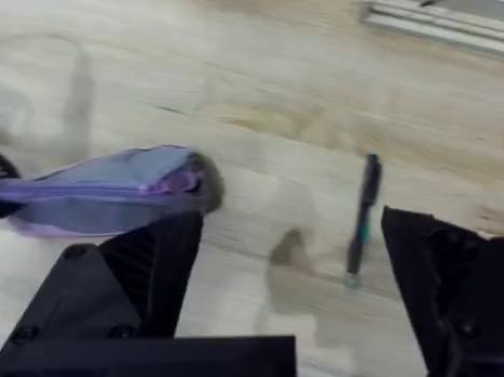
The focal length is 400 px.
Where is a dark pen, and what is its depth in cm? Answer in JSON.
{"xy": [364, 217], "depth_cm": 41.6}
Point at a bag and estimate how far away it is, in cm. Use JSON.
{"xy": [101, 194], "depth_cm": 34.9}
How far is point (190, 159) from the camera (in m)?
0.38
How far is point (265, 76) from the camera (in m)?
0.46
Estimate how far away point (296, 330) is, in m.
0.41
